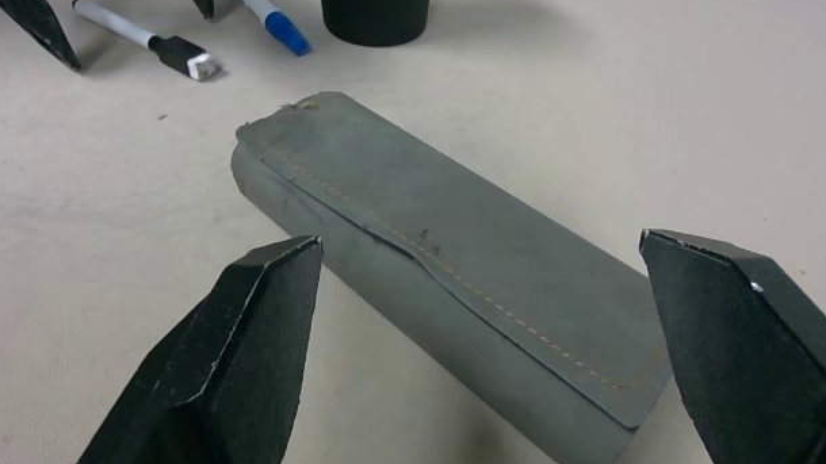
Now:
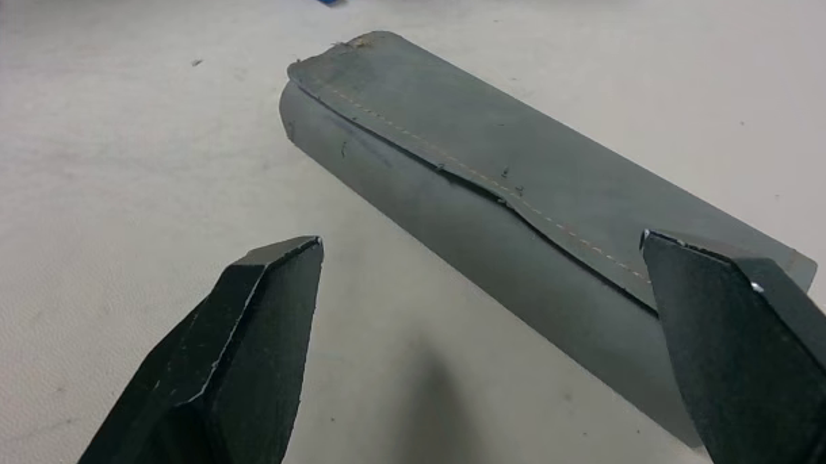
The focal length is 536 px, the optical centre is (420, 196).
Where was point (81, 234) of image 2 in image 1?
[40, 287]
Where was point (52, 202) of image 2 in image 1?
[14, 255]
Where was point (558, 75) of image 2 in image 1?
[503, 125]
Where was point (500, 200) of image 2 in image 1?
[415, 260]
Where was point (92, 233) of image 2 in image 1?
[50, 285]
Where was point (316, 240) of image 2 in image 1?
on the gripper
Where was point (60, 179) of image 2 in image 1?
[24, 232]
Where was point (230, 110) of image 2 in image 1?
[190, 163]
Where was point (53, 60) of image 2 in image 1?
[26, 115]
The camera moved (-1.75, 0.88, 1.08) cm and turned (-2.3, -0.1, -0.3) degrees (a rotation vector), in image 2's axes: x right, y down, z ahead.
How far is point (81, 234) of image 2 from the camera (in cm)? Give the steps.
Match in image 1: (40, 287)
Lens distortion: small
Without the rotation = (40, 287) rotated by (2.3, 0.1, 0.3) degrees = (43, 263)
Parallax in x = 43 − 81 = -38 px
Pixels from centre = 43 − 420 = -377 px
Depth = (focal length × move right − pixels from centre × move ahead) ÷ parallax = (536 × (-1.75) − (-377) × 1.08) ÷ (-38) = (-938 − (-407.16)) ÷ (-38) = -530.84 ÷ (-38) = 14.0 cm
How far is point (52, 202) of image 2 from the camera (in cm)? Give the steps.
Match in image 1: (14, 255)
Lens distortion: small
Without the rotation = (14, 255) rotated by (2.3, 0.1, 0.3) degrees = (17, 231)
Parallax in x = 17 − 52 = -35 px
Pixels from centre = 17 − 420 = -403 px
Depth = (focal length × move right − pixels from centre × move ahead) ÷ parallax = (536 × (-1.75) − (-403) × 1.08) ÷ (-35) = (-938 − (-435.24)) ÷ (-35) = -502.76 ÷ (-35) = 14.4 cm
